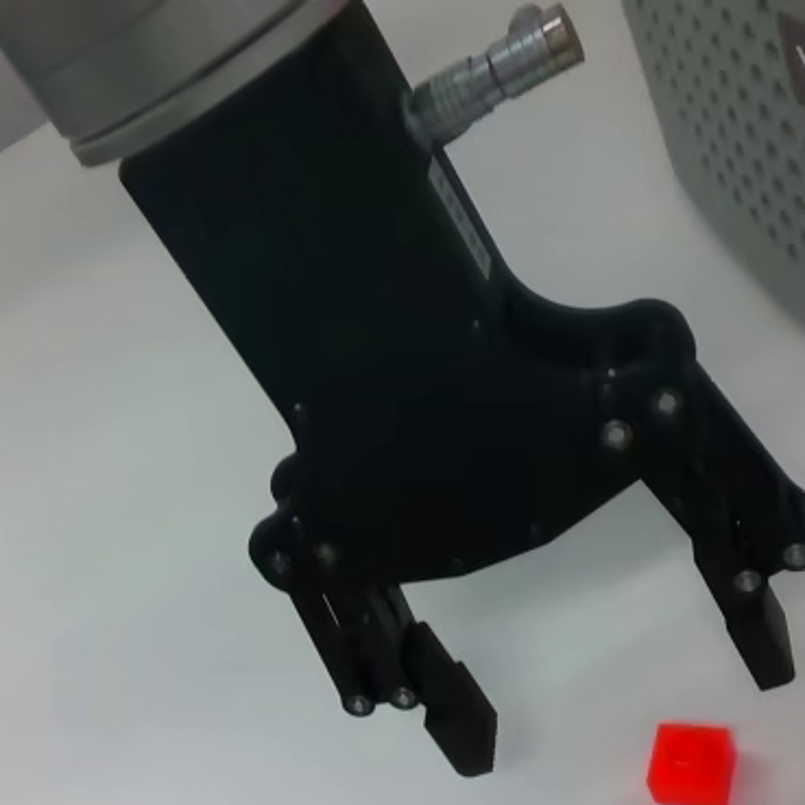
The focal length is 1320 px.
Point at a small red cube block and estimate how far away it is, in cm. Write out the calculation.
Location: (697, 758)
Opposite edges: (650, 761), (732, 770)
Size in the image = √((732 − 650)² + (770 − 761)²) = 82 px
Physical size ≈ 1.7 cm
Distance = focal length × physical size / size in the image = 1320 × 1.7 / 82 = 27.4 cm
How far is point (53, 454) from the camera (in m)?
0.475
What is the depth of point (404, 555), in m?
0.224
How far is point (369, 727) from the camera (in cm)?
33.9
